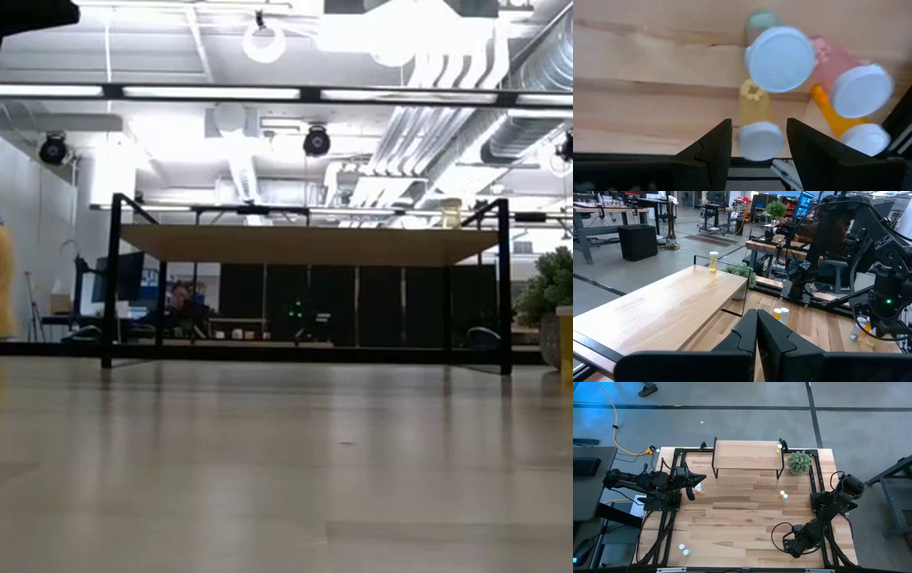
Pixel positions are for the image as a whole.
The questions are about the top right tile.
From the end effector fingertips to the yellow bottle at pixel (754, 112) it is 0.011 metres.
